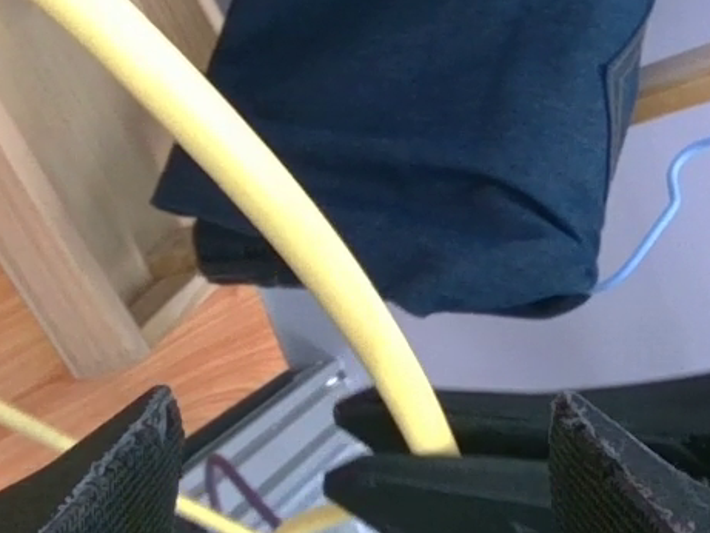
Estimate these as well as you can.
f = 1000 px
nearer the camera? pixel (516,62) or pixel (279,498)
Reply in plain English.

Pixel (516,62) is closer.

How far do you reckon pixel (279,498) is from pixel (230,455)? Reply in plain English.

Close to 6 centimetres.

What's the as-the-crow-flies distance from pixel (427,31) to pixel (512,144)? Reply in plain English.

Best guess: 9 centimetres.

How far from the camera would you say pixel (230,455) is? Reply in plain English.

Looks like 68 centimetres.

Which sits further from the lens, pixel (427,31) or pixel (154,492)? Reply in plain English.

Pixel (427,31) is deeper.

In this picture, how far from the camera is pixel (512,144)? Reply in plain English.

About 42 centimetres from the camera.

From pixel (629,62), how far is pixel (516,62)? Reply in plain English.

Just about 5 centimetres.

What distance is pixel (629,62) from the camera at? Reply in plain English.

Roughly 45 centimetres.

